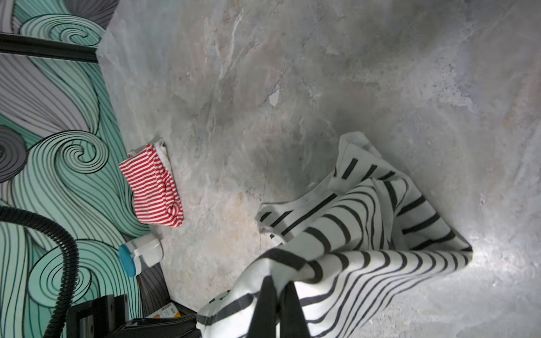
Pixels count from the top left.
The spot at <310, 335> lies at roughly 2.5 inches from the camera.
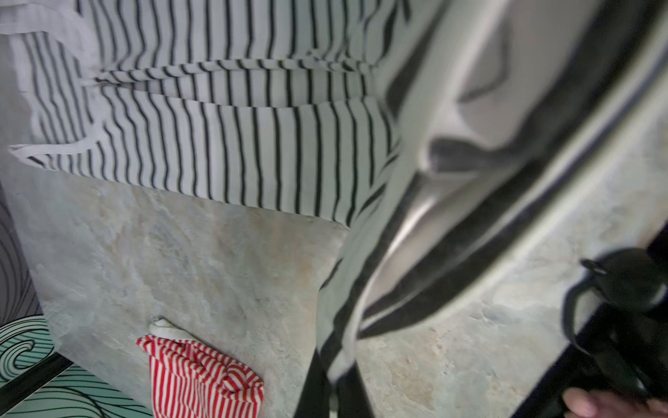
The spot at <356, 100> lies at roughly 6.6 inches from the camera.
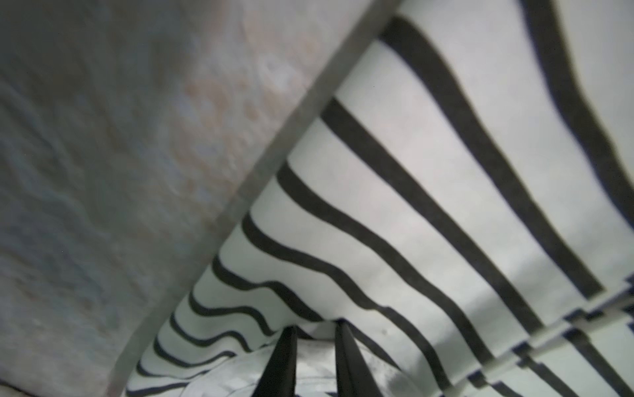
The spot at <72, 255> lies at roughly 3.4 inches from the camera.
